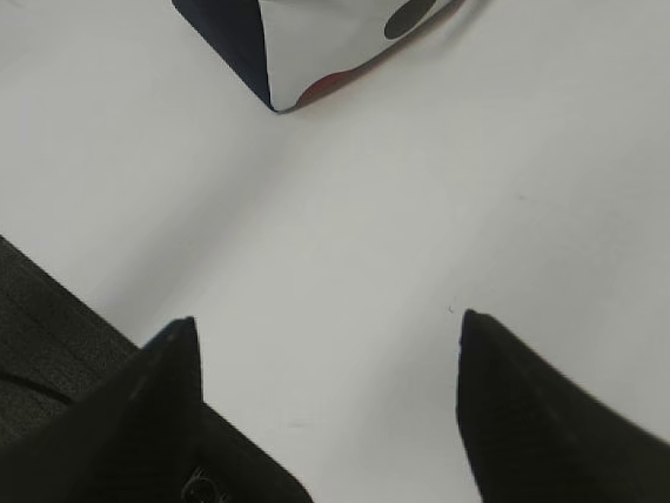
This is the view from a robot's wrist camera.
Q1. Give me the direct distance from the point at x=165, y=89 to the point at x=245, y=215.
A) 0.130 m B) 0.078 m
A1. A)

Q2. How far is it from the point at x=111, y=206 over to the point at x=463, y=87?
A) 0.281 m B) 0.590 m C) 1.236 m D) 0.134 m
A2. A)

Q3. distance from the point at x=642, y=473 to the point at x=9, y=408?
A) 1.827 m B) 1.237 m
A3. B)

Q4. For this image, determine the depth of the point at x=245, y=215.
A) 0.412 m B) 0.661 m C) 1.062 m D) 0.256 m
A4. A)

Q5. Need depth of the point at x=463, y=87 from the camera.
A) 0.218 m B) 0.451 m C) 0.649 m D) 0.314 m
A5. B)

